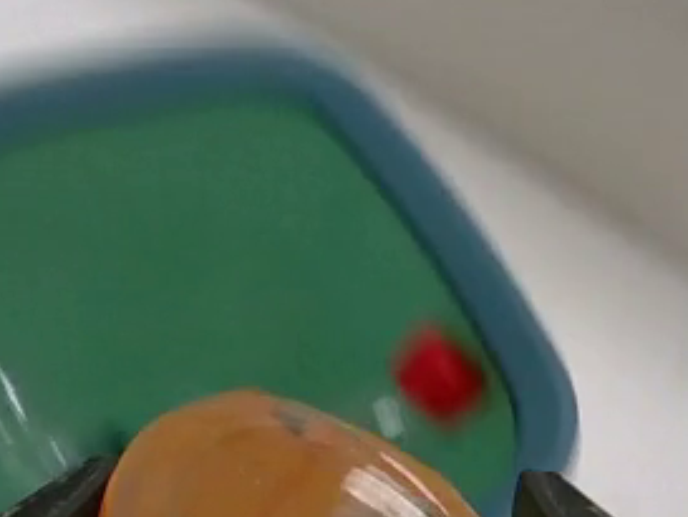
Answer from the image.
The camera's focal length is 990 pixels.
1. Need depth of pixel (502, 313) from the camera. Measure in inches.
The depth is 12.9 in.
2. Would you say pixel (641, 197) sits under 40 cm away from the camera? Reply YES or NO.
NO
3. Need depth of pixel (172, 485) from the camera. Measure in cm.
11.9 cm, roughly.
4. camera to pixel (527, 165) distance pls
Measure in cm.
I'd estimate 71.8 cm.
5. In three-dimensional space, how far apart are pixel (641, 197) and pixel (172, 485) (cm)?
Approximately 62.2 cm.
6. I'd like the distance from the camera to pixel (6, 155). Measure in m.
Depth: 0.338 m.
